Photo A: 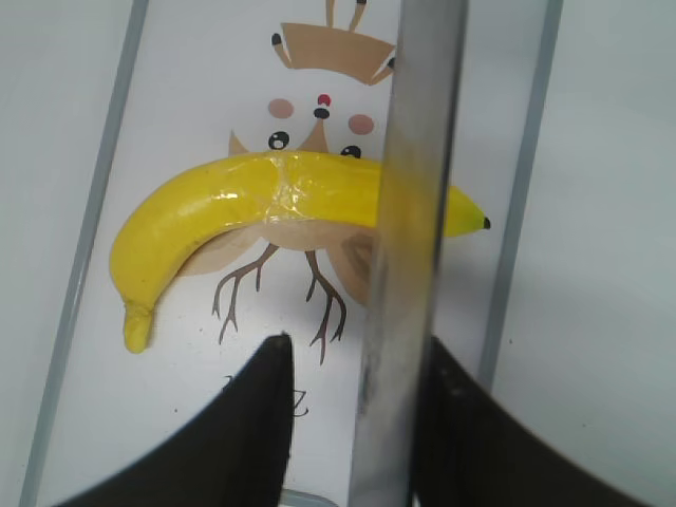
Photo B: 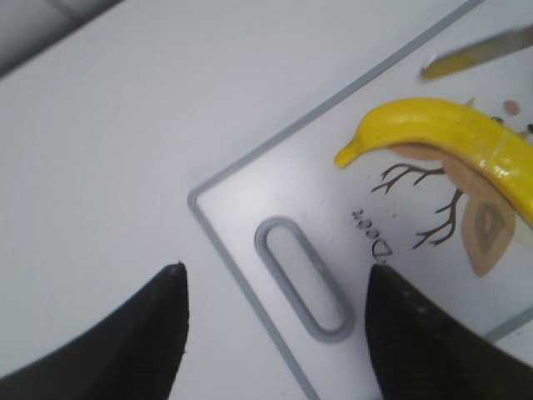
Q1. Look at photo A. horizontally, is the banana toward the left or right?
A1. left

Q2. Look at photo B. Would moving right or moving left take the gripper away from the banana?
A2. left

